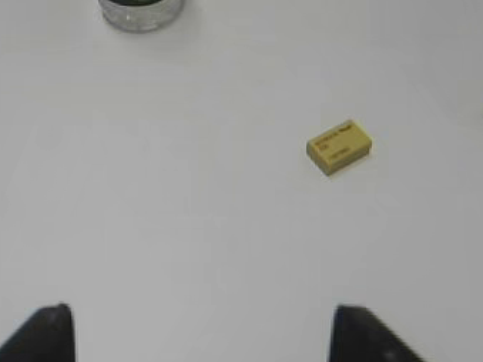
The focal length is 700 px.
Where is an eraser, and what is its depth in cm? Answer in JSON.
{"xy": [341, 144], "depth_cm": 41.0}
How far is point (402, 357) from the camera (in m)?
0.10
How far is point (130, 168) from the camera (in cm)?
41.9
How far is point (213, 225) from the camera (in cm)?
39.3
